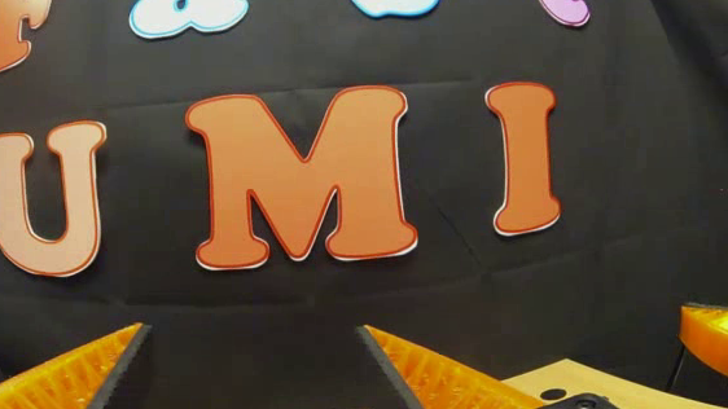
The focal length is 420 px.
| distance from camera to the point at column 61, row 215 (meters) | 0.62 |
| the point at column 577, row 355 camera distance (meters) | 0.88 |
| depth of the point at column 113, row 3 (meters) | 0.66 |
| dist the point at column 491, row 267 to the point at column 61, row 215 (meters) | 0.83 |
| depth of the point at column 491, row 267 (meters) | 0.78 |
